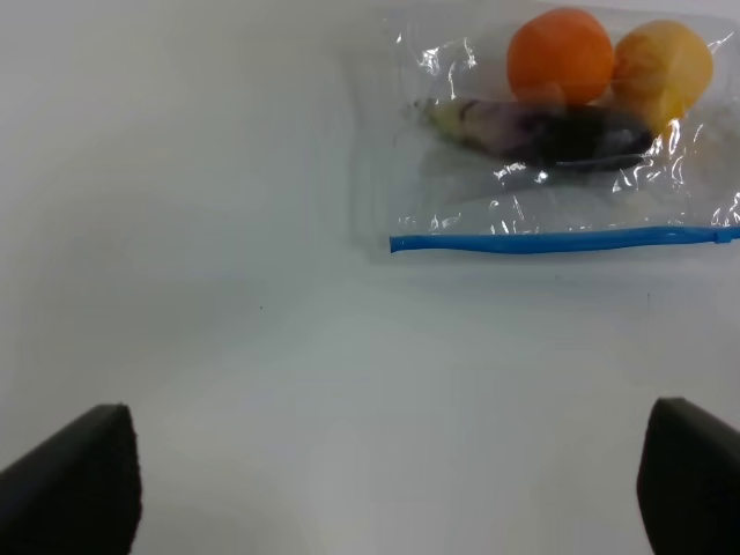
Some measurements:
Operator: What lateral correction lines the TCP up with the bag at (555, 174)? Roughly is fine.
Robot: 13 centimeters right, more or less.
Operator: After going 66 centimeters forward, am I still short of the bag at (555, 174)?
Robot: No
